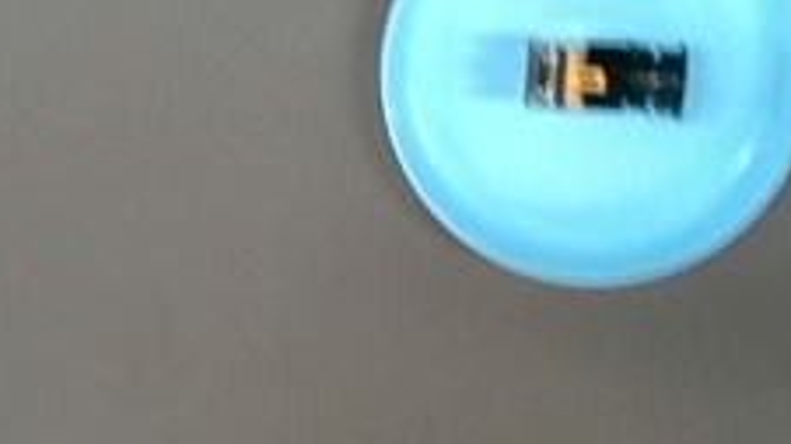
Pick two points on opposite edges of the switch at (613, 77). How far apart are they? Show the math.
True span: about 6.6 cm
Opposite edges: (526, 71), (683, 82)
Span in the image = sqrt((683 - 526)^2 + (82 - 71)^2) = 157 px
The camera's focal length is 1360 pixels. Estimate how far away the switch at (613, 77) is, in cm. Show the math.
Depth = focal length * true span / span in the image = 1360 * 6.6 / 157 = 57.2 cm
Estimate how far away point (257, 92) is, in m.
0.629
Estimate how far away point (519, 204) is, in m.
0.616
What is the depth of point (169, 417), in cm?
65.2
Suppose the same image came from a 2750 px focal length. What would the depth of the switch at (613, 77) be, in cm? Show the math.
Depth = focal length * true span / span in the image = 2750 * 6.6 / 157 = 115.6 cm
